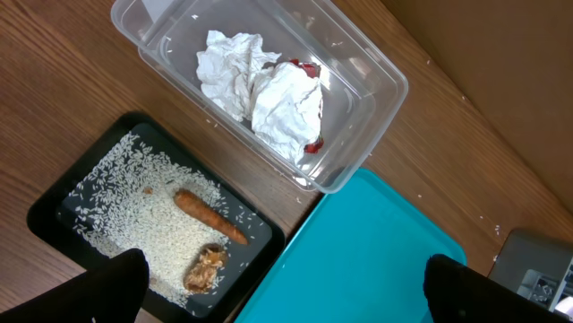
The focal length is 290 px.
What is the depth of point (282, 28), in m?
0.43
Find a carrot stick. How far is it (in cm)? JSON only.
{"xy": [190, 203], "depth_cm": 38.4}
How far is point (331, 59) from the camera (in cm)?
44.2
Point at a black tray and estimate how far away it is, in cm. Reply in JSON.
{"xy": [50, 214], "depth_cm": 36.2}
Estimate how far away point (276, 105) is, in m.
0.38
